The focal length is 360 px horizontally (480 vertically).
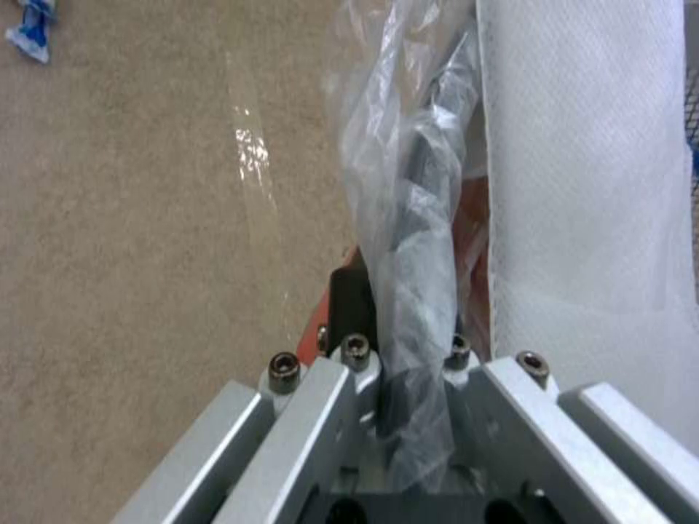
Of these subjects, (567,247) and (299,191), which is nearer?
(567,247)

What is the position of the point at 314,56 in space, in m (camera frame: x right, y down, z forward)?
(-0.062, -0.268, 0.630)

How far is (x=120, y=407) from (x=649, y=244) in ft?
1.505

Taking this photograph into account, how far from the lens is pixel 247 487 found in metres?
0.061

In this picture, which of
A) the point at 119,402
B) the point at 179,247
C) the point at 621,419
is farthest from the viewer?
the point at 179,247

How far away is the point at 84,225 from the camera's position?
44.2 centimetres

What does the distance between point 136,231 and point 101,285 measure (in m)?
0.064

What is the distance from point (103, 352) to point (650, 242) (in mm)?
479

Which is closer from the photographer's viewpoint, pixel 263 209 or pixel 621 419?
pixel 621 419

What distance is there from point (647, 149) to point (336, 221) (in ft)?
1.441

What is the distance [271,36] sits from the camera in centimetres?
62.2

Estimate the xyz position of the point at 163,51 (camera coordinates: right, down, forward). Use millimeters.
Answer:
(-292, -245, 557)

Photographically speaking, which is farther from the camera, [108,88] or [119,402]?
[108,88]

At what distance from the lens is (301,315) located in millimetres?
470

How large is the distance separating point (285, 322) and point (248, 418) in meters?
0.390

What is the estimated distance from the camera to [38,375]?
0.379m

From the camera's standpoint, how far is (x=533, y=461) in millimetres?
70

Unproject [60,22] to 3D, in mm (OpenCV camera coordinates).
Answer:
(-434, -265, 531)

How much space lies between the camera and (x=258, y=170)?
0.526 metres

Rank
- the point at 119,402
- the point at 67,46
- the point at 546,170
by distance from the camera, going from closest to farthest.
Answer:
1. the point at 546,170
2. the point at 119,402
3. the point at 67,46

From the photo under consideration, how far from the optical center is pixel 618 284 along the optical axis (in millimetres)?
105

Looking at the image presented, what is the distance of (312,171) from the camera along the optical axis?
1.800 feet

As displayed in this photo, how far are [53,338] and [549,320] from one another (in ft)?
1.599
